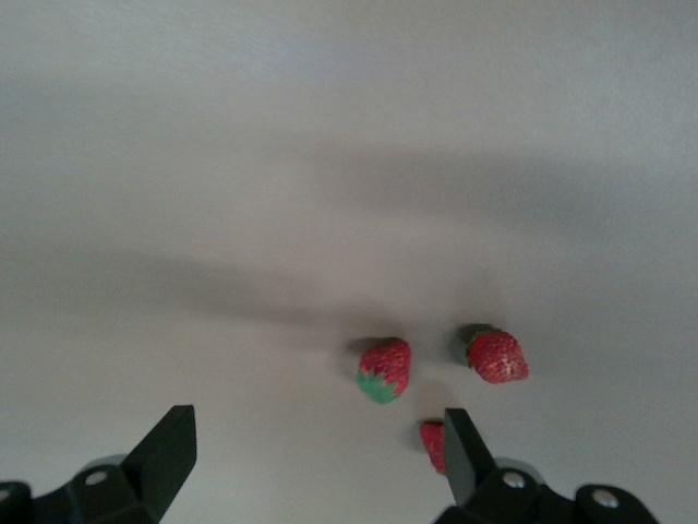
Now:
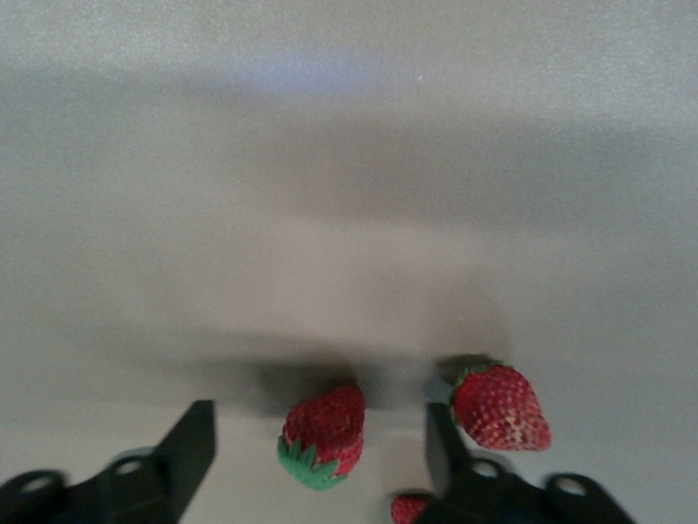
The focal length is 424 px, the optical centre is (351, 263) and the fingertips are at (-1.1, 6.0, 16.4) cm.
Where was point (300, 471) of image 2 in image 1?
[373, 388]
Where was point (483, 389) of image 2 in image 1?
[488, 342]
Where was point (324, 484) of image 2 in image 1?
[387, 398]
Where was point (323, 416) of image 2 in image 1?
[387, 358]
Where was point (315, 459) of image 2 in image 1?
[383, 381]
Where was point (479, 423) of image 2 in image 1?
[485, 363]
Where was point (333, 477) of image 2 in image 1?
[392, 394]
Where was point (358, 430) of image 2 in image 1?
[408, 368]
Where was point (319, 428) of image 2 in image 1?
[384, 364]
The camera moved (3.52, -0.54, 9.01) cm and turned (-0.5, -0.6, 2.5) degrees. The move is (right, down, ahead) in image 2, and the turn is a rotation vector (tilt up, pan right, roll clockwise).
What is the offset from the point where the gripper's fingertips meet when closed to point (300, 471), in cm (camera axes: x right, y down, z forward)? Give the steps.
In image 1: (373, 388)
Lens distortion: small
Without the rotation = (373, 388) rotated by (0.5, 0.6, -2.5) degrees = (383, 383)
Disparity in y = 383 − 471 = -88 px
Pixels from centre = 383 − 263 = 120 px
Depth = (focal length × move down − pixels from centre × move ahead) ÷ disparity = (424 × (-0.54) − 120 × 9.01) ÷ (-88) = (-228.96 − 1081.2) ÷ (-88) = -1310.16 ÷ (-88) = 14.9 cm
Right of the camera = (x − centre x) × depth ÷ focal length = (300 − 351) × 14.9 ÷ 424 = -1.8 cm
Down from the camera = (y − centre y) × depth ÷ focal length = (471 − 263) × 14.9 ÷ 424 = 7.3 cm
From the fingertips = (right, down, depth) − fingertips = (-1.8, 7.3, 14.9) − (-1.1, 6.0, 16.4) = (-0.7, 1.3, -1.5) cm
Between the fingers? maybe
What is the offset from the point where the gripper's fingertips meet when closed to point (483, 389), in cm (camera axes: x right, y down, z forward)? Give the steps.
In image 1: (488, 342)
Lens distortion: small
Without the rotation = (488, 342) rotated by (0.5, 0.6, -2.5) degrees = (496, 332)
Disparity in y = 332 − 389 = -57 px
Pixels from centre = 332 − 263 = 69 px
Depth = (focal length × move down − pixels from centre × move ahead) ÷ disparity = (424 × (-0.54) − 69 × 9.01) ÷ (-57) = (-228.96 − 621.69) ÷ (-57) = -850.65 ÷ (-57) = 14.9 cm
Right of the camera = (x − centre x) × depth ÷ focal length = (483 − 351) × 14.9 ÷ 424 = 4.6 cm
Down from the camera = (y − centre y) × depth ÷ focal length = (389 − 263) × 14.9 ÷ 424 = 4.4 cm
From the fingertips = (right, down, depth) − fingertips = (4.6, 4.4, 14.9) − (-1.1, 6.0, 16.4) = (5.7, -1.6, -1.5) cm
Between the fingers? no
